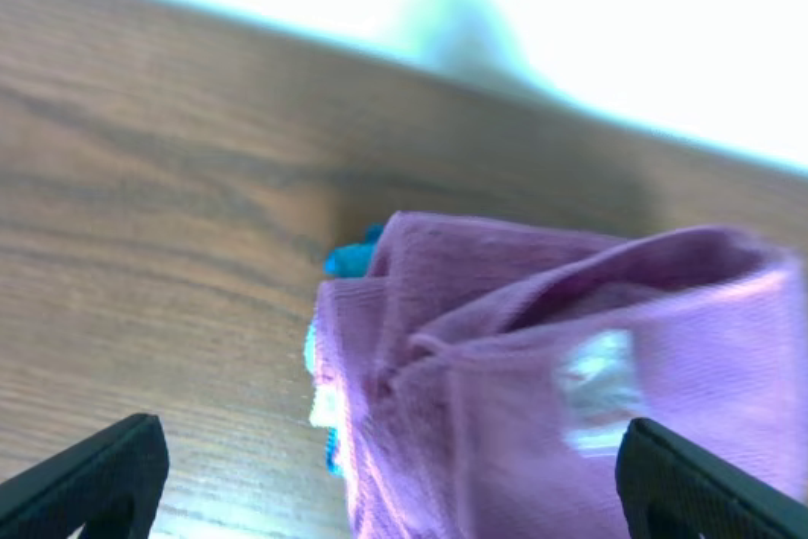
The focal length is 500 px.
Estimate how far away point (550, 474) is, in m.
0.15
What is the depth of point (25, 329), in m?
0.25
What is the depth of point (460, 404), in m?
0.15
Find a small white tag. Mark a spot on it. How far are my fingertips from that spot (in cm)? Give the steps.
Where the fingertips would meet: pixel (381, 440), depth ≈ 9.5 cm
Small white tag: pixel (598, 369), depth ≈ 14.3 cm
Forward = object depth − fingertip depth = 14.3 − 9.5 = 4.8 cm
Right of the fingertips ≈ 6.2 cm
Down from the fingertips ≈ -0.4 cm
Distance = √(forward² + right² + down²) = √(4.8² + 6.2² + (-0.4)²) = 7.9 cm
